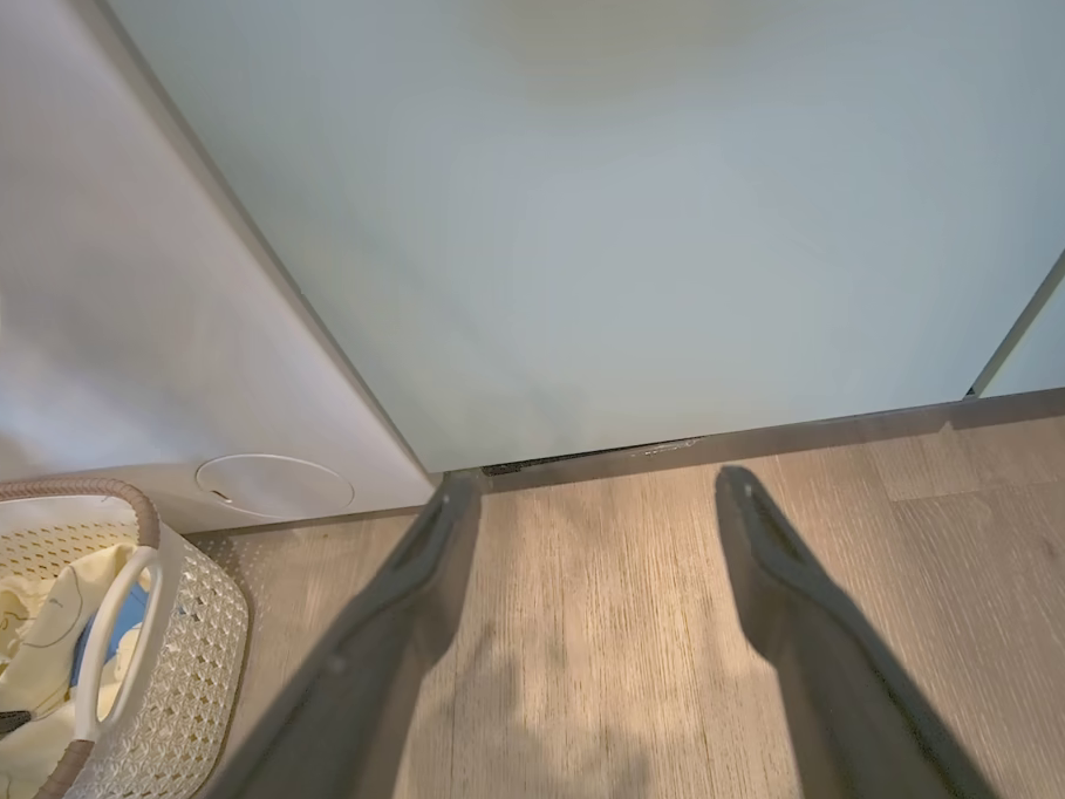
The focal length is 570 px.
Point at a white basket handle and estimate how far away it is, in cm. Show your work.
Location: (93, 724)
Edge pixels: (86, 740), (149, 546)
Apparent span = √((149 - 86)² + (740 - 546)²) = 204 px
Physical span ≈ 10.9 cm
Distance = focal length · physical span / apparent span = 570 · 10.9 / 204 = 30.5 cm
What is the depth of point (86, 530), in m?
0.425
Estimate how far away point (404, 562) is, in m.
0.082
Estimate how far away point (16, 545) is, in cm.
43.0
